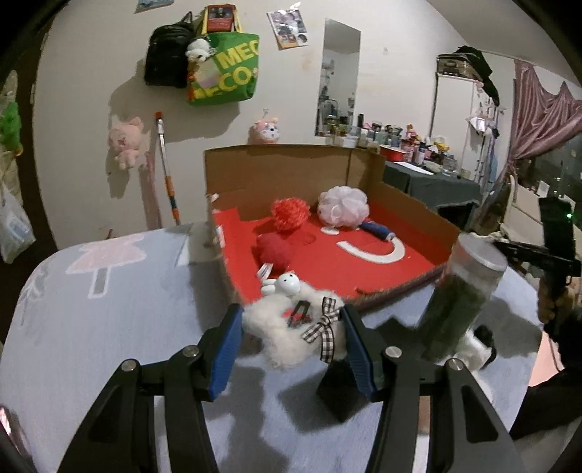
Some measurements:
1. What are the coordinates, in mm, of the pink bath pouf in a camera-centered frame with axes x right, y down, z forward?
(92, -84, 383)
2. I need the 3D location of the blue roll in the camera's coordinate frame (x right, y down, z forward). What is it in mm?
(160, -42, 388)
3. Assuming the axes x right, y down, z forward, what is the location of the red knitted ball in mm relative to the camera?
(-4, -58, 336)
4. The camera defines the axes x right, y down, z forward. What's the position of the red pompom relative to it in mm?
(-23, -5, 284)
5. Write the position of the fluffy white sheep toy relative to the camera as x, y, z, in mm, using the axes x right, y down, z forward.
(-4, 35, 110)
